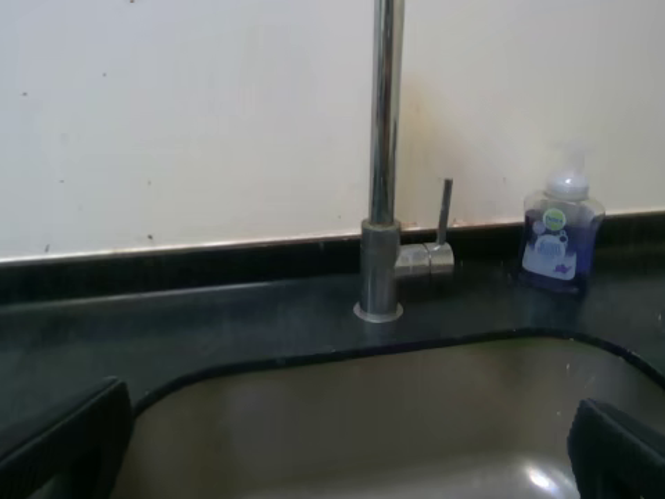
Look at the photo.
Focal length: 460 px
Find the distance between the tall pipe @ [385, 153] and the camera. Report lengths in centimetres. Somewhere near 41.2 centimetres.
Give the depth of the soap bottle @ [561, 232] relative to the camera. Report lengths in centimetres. Looks like 51.5 centimetres.
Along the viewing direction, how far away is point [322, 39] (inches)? Looks like 18.9 inches.
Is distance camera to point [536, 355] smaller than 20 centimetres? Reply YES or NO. NO
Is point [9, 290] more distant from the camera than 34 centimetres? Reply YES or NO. YES
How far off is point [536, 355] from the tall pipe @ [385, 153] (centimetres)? Best guess: 25.2 centimetres.
